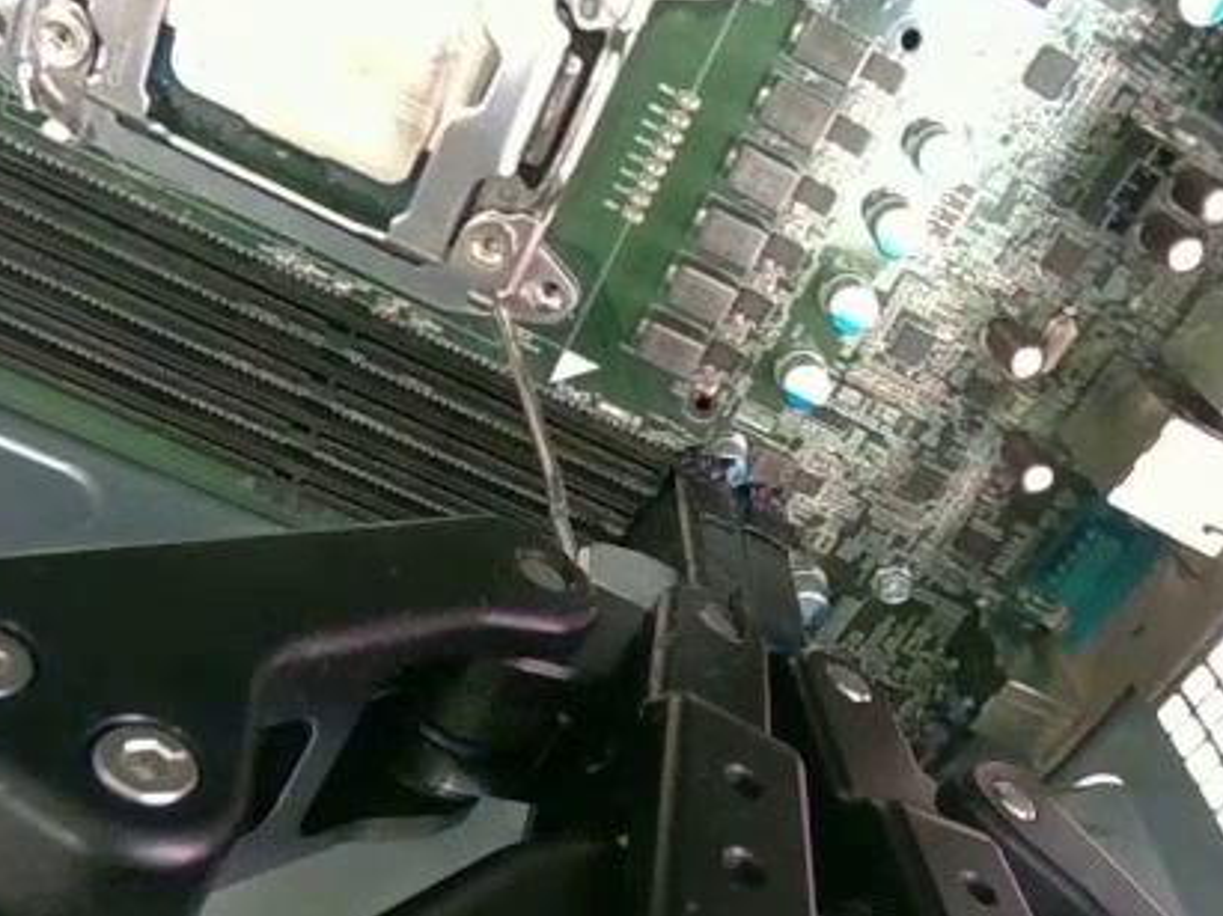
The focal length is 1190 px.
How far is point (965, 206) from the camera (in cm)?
18.8
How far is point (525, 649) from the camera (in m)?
0.105
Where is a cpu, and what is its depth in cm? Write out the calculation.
Location: (322, 28)
Edges: (174, 38), (480, 38)
Apparent size = 480 - 174 = 306 px
Actual size ≈ 4.5 cm
Distance from the camera = focal length × actual size / apparent size = 1190 × 4.5 / 306 = 17.5 cm
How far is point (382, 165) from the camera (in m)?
0.180
